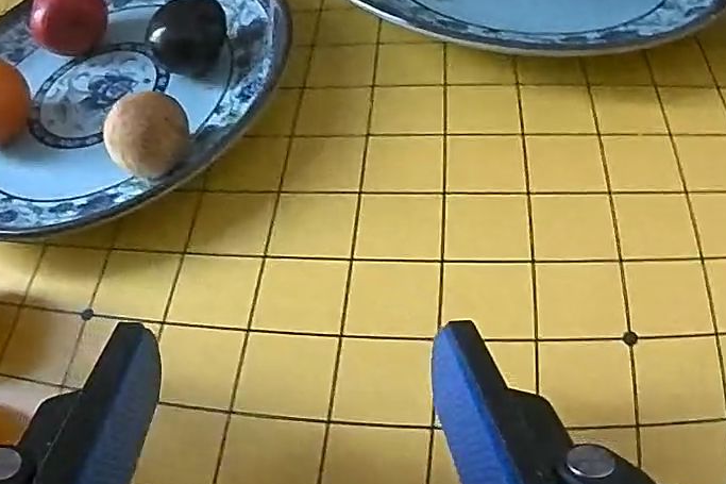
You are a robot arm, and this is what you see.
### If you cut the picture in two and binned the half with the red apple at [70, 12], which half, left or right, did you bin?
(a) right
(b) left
(b)

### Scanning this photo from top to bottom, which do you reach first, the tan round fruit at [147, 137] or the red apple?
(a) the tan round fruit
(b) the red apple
(b)

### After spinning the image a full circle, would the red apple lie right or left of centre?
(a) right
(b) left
(b)

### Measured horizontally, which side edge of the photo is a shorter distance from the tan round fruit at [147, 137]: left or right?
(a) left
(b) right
(a)

